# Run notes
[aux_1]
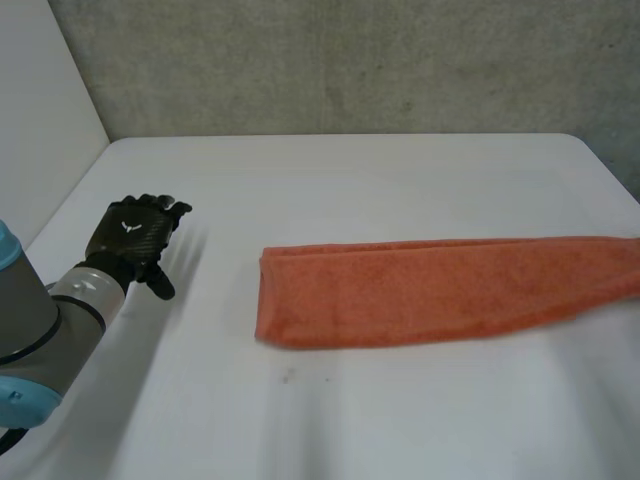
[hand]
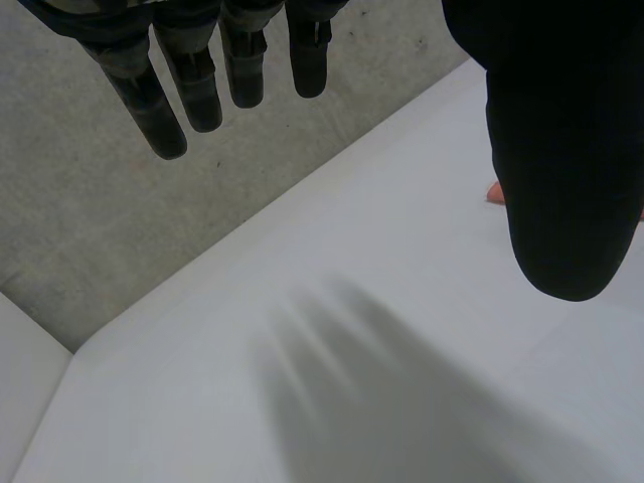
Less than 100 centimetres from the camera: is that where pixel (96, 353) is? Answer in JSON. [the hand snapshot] {"answer": true}
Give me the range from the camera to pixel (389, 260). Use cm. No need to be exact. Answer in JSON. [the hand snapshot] {"answer_cm": 30}
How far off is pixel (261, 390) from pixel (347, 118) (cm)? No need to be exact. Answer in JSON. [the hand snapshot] {"answer_cm": 54}
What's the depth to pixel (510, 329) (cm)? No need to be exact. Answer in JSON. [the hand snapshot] {"answer_cm": 19}
